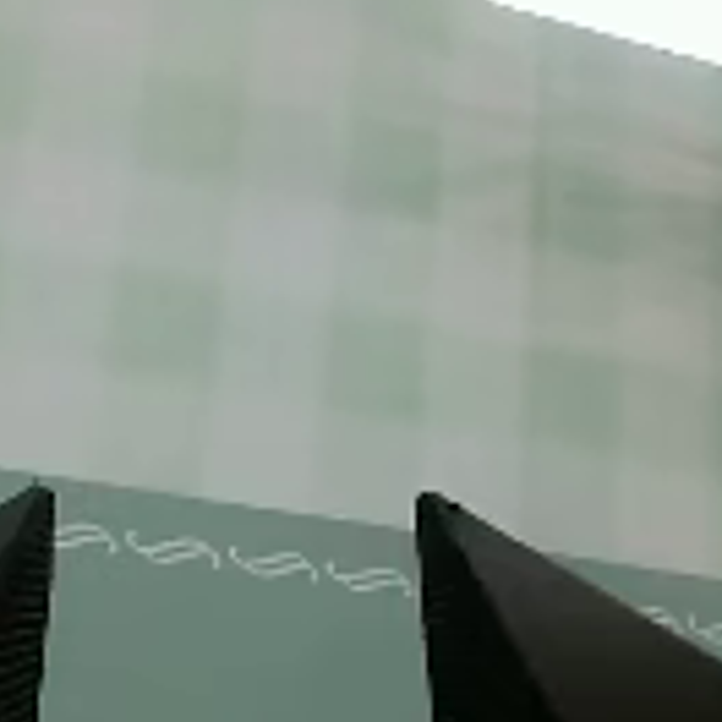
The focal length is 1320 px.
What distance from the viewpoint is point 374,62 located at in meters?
0.51

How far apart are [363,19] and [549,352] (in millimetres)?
148

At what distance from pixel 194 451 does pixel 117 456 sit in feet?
0.09

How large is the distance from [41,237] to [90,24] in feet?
0.28

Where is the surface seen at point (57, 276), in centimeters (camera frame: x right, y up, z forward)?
(-10.3, 2.9, 44.2)

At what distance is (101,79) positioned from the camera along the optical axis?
1.536 ft

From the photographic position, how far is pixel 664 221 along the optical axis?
53.4 cm

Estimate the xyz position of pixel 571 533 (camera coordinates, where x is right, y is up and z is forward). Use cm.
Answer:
(7.5, -6.2, 48.2)

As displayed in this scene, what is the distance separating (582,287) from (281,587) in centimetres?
16.9

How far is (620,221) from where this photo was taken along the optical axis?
52.7cm

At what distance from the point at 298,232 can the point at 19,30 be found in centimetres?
12.4

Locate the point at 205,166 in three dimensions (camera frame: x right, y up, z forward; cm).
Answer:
(-5.6, 7.0, 47.2)

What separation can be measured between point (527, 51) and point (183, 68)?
0.474 feet

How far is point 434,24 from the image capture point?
524mm

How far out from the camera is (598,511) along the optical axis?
488mm

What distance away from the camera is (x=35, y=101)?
0.46m

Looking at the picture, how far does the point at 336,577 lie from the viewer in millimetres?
447

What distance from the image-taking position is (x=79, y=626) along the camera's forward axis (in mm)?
413
